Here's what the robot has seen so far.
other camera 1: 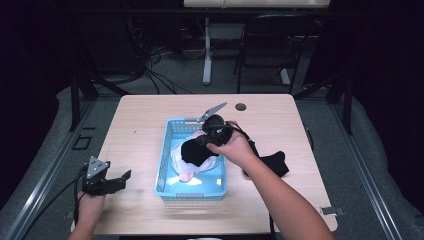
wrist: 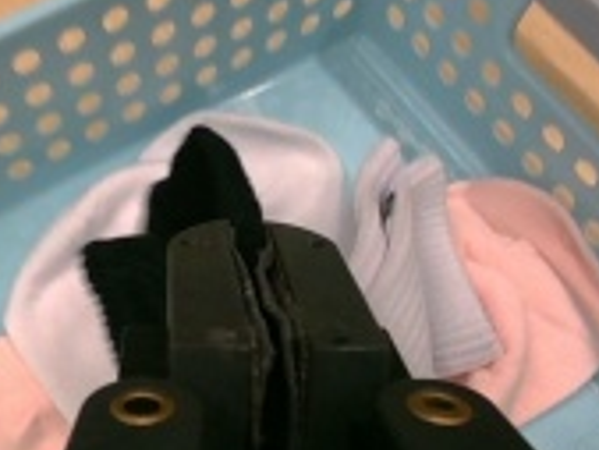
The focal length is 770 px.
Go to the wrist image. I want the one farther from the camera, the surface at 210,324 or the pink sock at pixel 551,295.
the pink sock at pixel 551,295
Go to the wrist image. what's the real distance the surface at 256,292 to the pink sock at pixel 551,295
roughly 7.2 inches
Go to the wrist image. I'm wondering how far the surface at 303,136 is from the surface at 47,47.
roughly 3.8 inches
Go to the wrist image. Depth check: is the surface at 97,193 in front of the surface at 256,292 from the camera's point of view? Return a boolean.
false
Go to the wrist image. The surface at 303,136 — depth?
roughly 11.0 inches
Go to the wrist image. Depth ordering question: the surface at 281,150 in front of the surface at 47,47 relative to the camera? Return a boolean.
false
